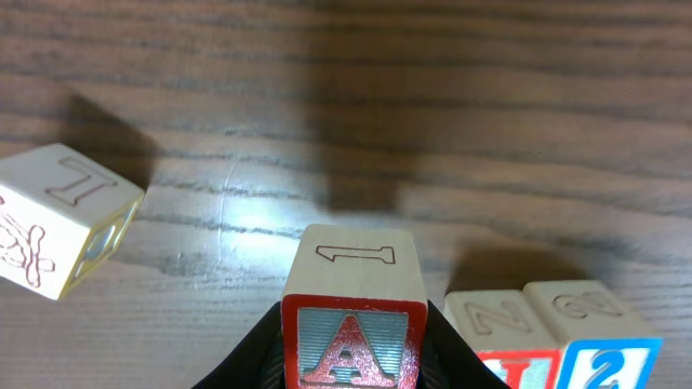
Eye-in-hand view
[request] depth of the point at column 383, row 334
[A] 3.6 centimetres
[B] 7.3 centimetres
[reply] [B]
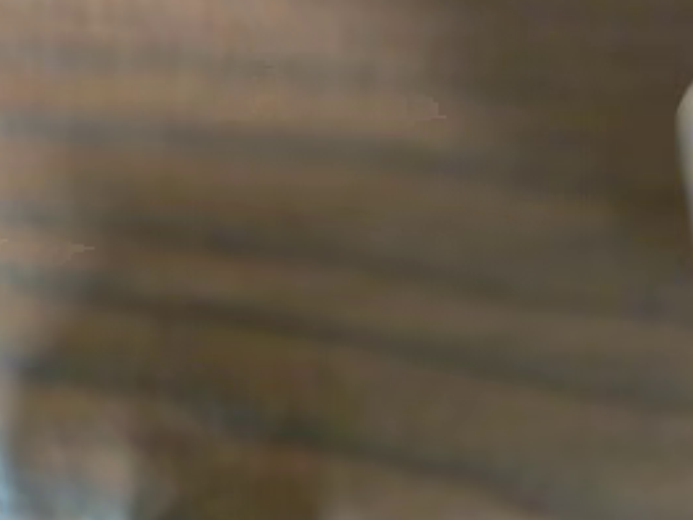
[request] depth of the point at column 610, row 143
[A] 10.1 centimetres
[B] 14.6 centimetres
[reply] [B]
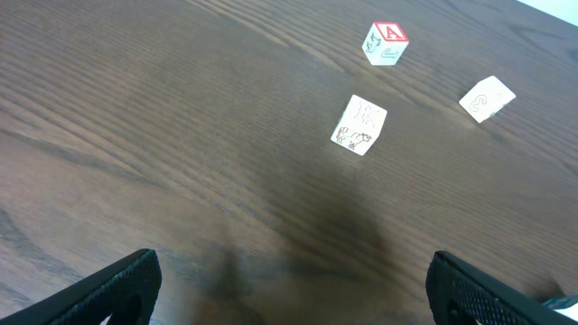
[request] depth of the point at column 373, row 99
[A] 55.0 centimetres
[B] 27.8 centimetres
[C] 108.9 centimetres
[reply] [B]
